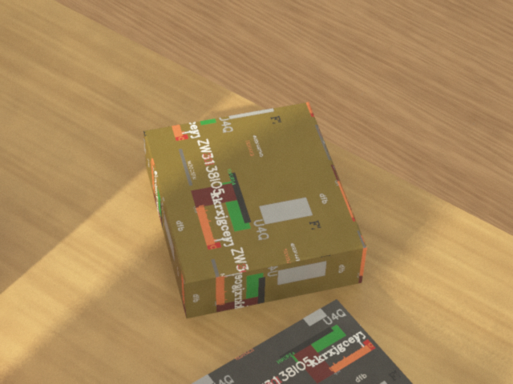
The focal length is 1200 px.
measured depth of the box at (252, 210) (metres)	0.520
distance from camera to the surface at (325, 107) (metres)	1.450
measured depth of the surface at (337, 194) (metres)	0.526
additional distance the surface at (272, 79) beyond the surface at (118, 92) (metres)	0.876
